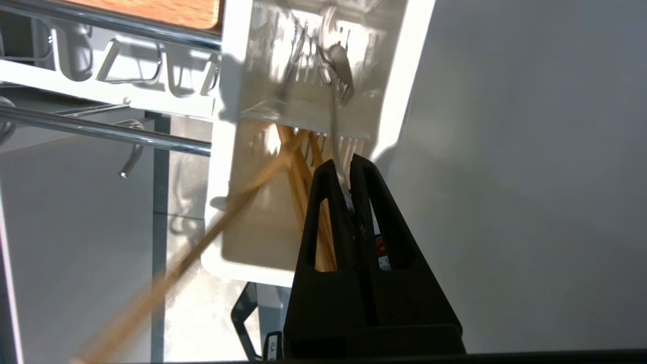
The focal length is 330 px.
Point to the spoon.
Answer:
[334,121]

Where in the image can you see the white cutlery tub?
(400, 100)

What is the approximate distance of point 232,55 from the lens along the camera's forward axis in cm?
14.4

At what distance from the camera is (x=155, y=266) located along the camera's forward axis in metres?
0.811
